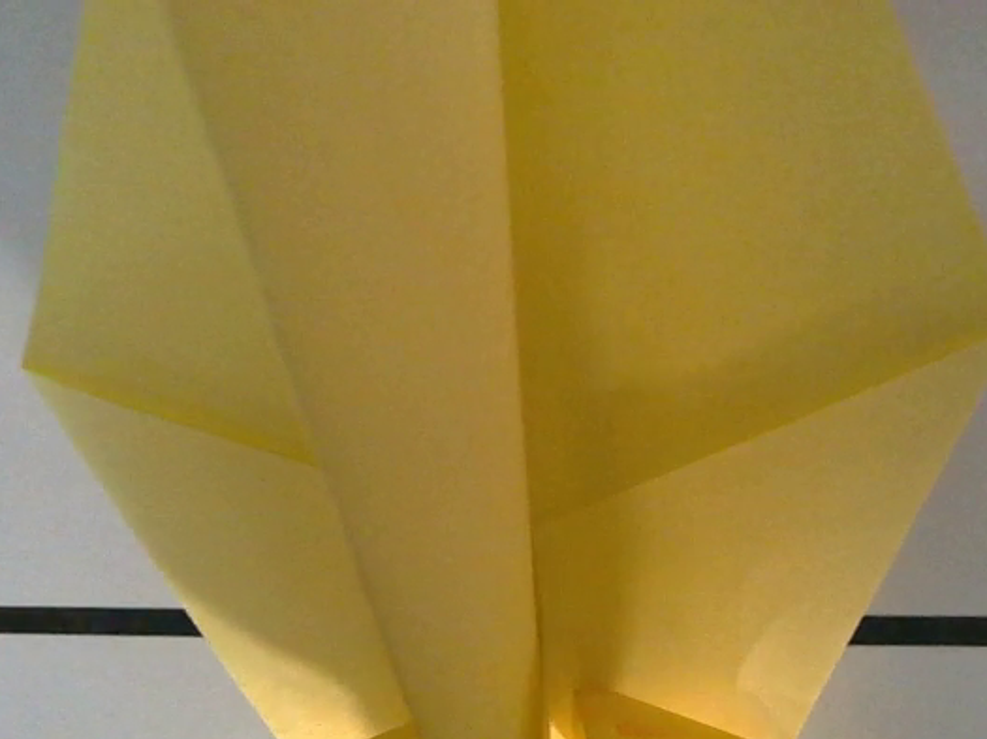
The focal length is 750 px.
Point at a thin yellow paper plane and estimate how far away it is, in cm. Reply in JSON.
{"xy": [525, 377], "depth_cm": 8.4}
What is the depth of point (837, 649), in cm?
9.0
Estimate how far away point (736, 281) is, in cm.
8.0
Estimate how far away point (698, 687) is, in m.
0.091
